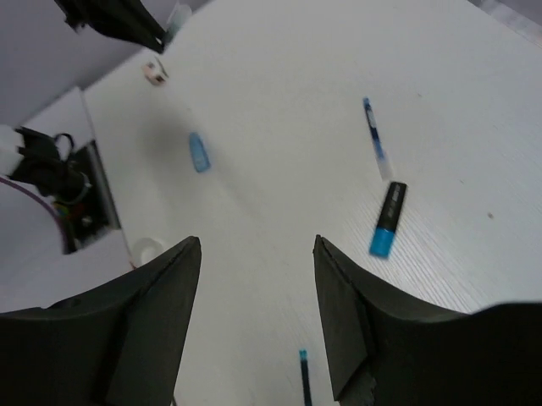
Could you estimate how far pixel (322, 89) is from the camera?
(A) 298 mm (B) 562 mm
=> B
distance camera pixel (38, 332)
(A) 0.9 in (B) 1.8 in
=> B
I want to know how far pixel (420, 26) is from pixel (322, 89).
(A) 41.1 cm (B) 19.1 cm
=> B
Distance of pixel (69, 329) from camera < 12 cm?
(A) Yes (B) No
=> A
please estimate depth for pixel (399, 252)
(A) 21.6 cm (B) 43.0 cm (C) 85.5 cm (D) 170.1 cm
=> B
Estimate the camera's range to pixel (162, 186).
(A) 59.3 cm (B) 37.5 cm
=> A
